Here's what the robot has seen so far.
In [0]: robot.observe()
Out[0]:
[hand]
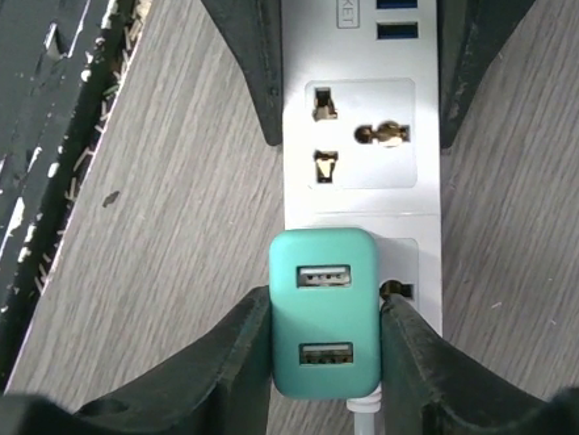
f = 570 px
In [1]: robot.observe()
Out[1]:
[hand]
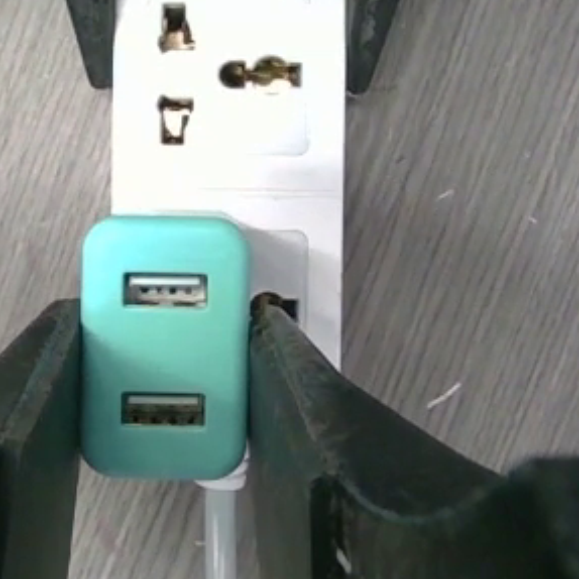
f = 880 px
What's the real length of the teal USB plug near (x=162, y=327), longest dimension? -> ~4.0 cm
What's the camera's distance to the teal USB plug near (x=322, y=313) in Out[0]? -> ~13.1 cm
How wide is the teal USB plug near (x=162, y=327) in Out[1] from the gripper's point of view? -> ~2.4 cm
